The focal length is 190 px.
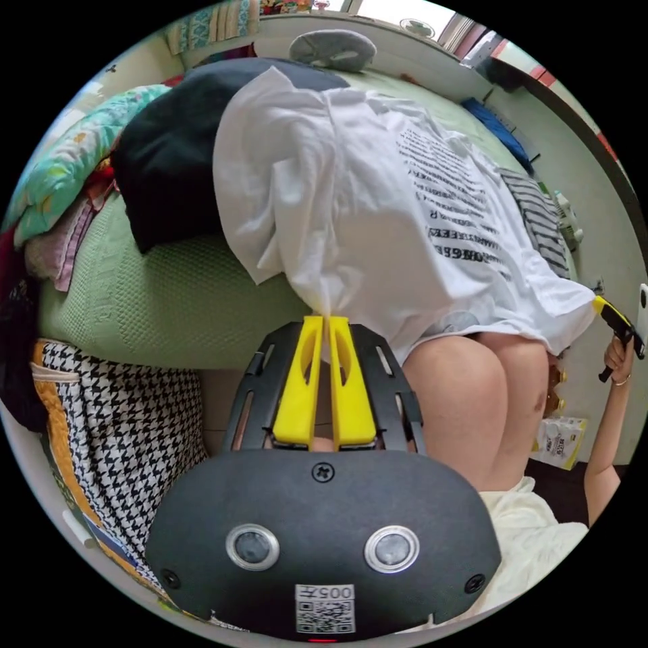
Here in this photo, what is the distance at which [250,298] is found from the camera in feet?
0.63

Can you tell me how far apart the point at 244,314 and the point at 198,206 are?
0.393 feet

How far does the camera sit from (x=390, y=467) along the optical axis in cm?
4.7

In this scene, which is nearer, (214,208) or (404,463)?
(404,463)

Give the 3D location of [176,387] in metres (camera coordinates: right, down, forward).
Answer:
(-0.413, 0.164, 0.408)

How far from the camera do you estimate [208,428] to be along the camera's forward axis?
56.8cm

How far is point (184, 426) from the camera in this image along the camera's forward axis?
39.1cm

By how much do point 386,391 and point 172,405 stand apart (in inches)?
21.22

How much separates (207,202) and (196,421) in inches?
24.69

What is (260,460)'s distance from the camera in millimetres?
48

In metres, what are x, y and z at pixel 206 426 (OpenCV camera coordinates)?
(-0.446, 0.368, 0.565)

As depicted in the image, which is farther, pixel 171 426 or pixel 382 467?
pixel 171 426

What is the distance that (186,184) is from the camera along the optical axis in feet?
0.33

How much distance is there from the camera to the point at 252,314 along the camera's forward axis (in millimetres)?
200

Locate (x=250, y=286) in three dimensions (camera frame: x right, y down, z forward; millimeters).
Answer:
(-80, -44, 189)

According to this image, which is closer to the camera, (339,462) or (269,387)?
(339,462)

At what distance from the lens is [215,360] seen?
22.6cm

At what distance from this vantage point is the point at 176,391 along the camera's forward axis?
401mm

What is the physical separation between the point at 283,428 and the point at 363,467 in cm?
3.2

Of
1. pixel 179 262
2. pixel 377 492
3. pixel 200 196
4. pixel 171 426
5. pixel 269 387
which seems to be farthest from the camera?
pixel 171 426

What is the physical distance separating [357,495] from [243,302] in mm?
197

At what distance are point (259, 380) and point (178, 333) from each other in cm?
19.3

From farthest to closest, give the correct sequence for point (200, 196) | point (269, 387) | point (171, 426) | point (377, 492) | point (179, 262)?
point (171, 426), point (179, 262), point (200, 196), point (269, 387), point (377, 492)
